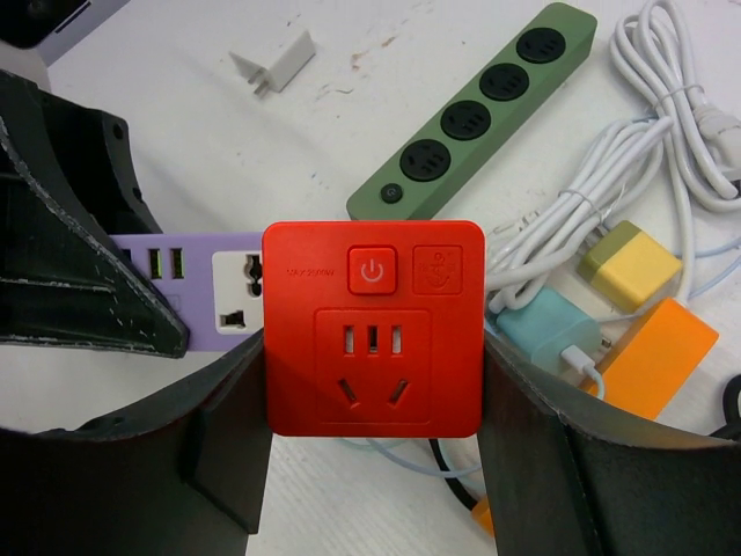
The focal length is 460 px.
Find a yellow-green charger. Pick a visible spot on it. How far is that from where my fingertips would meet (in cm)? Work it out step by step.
Where the fingertips would meet: pixel (375, 340), depth ≈ 14.9 cm
Yellow-green charger: pixel (628, 266), depth ≈ 27.5 cm
Forward = object depth − fingertip depth = 27.5 − 14.9 = 12.6 cm
Right of the fingertips ≈ 15.2 cm
Down from the fingertips ≈ -2.9 cm
Total distance = √(forward² + right² + down²) = √(12.6² + 15.2² + (-2.9)²) = 20.0 cm
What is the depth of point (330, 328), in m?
0.12
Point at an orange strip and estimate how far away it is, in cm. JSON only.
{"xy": [660, 353], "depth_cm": 23.0}
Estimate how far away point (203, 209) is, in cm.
38.2
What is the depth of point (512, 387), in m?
0.10
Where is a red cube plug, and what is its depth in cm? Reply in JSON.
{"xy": [373, 330], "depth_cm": 11.9}
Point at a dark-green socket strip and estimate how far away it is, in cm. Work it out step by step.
Position in the image: (486, 110)
Edge pixels: (454, 98), (500, 145)
Apparent size = √((500 − 454)² + (145 − 98)²) = 66 px
Physical size ≈ 5.0 cm
Depth = focal length × physical size / apparent size = 460 × 5.0 / 66 = 34.8 cm
